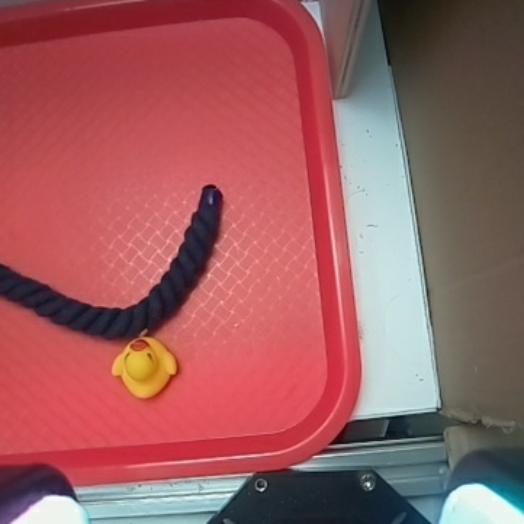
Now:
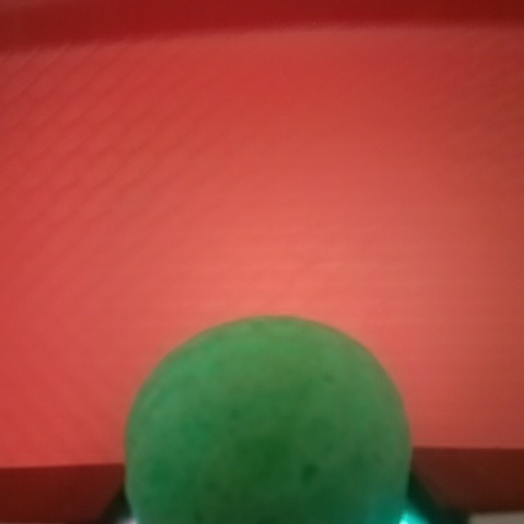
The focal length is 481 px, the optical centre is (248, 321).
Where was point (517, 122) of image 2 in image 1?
[118, 75]
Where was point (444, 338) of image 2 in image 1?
[80, 184]
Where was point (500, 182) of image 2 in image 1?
[108, 105]
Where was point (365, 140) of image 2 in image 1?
[43, 90]
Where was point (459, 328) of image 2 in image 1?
[87, 178]
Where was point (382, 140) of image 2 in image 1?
[52, 89]
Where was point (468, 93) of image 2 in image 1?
[95, 62]
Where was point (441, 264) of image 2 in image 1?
[79, 148]
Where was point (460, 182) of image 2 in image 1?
[89, 107]
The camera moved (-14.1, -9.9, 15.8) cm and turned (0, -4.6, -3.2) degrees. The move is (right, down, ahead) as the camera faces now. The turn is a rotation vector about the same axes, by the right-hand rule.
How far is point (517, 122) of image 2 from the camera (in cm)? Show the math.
In image 1: (118, 75)
Lens distortion: too large to triangulate
Depth ~ 15.5 cm
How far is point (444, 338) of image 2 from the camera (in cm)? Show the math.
In image 1: (80, 184)
Lens distortion: small
Corrected for the turn = (80, 184) rotated by (0, 4.6, 3.2) degrees = (130, 179)
Shift in x = 130 - 444 = -314 px
Pixels from centre = 130 - 248 = -118 px
Depth = (focal length * move right - pixels from centre * move ahead) / shift = (481 * (-14.1) - (-118) * 15.8) / (-314) = (-6782.1 - (-1864.4)) / (-314) = -4917.7 / (-314) = 15.7 cm
